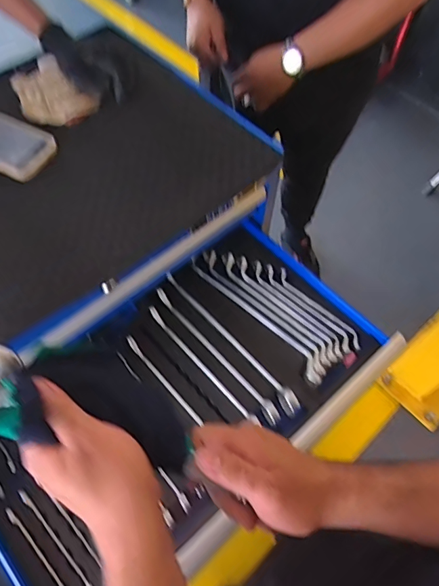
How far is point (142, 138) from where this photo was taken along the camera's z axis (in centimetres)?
69.5

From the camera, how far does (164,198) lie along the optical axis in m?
0.648

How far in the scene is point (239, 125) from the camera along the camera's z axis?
731 millimetres

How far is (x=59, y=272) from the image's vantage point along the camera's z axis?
22.76 inches

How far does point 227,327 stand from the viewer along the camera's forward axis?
0.714 metres

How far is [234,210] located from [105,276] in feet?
0.734

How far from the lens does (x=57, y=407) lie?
1.039ft

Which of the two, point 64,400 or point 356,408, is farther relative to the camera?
point 356,408

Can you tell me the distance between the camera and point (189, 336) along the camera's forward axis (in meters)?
0.712

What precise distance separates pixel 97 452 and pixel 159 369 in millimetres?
378

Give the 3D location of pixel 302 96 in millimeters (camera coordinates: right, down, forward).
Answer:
(223, -528, 1215)

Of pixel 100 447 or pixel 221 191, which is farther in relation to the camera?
pixel 221 191

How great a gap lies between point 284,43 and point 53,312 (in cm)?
66.5

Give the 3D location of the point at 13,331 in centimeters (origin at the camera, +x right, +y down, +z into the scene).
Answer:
(-24.1, 4.5, 52.7)

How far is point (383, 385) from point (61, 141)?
126.8 centimetres

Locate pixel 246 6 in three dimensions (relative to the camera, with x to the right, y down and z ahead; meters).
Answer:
(0.052, -0.560, 0.884)

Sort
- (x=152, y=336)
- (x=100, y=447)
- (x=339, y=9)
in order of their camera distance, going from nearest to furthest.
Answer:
1. (x=100, y=447)
2. (x=152, y=336)
3. (x=339, y=9)

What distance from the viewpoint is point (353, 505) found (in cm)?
34.5

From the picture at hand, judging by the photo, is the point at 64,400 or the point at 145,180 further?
the point at 145,180

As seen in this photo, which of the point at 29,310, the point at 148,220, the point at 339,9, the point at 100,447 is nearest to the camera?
the point at 100,447

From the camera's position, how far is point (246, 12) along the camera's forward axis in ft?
2.920

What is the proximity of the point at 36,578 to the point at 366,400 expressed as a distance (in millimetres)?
1200

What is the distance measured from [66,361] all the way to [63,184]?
385 millimetres
